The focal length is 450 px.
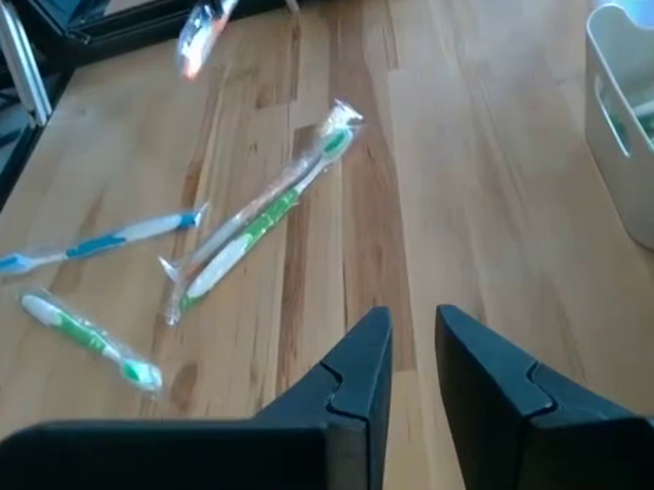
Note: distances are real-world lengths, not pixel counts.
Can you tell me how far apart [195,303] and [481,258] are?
7.98 inches

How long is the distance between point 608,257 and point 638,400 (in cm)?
8.2

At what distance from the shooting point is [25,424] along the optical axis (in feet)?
1.071

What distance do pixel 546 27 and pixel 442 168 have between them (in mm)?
175

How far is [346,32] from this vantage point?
1.525ft

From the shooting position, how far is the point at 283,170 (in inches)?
14.95

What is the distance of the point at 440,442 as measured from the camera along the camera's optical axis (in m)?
0.228

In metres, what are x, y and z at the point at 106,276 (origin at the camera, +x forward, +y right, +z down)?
(0.381, -0.175, 0.026)

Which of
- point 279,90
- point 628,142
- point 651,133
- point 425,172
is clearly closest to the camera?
point 628,142

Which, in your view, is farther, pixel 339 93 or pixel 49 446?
pixel 339 93

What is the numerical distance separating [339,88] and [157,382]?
287 mm

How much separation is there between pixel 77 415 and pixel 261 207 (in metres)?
0.189

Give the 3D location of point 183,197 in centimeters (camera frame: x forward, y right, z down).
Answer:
(40.3, -12.1, -4.1)

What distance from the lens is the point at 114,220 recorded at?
1.371ft

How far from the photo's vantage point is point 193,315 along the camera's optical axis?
32.9cm

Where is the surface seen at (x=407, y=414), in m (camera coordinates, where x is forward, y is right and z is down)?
(0.242, 0.044, 0.092)

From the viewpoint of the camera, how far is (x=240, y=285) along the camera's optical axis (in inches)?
12.99

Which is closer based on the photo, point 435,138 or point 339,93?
point 435,138

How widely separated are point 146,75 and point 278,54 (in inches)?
6.79

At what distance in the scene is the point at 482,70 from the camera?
369 millimetres

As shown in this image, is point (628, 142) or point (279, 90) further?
point (279, 90)

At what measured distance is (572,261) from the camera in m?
0.254

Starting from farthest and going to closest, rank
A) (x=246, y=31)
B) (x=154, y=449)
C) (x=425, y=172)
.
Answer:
1. (x=246, y=31)
2. (x=425, y=172)
3. (x=154, y=449)
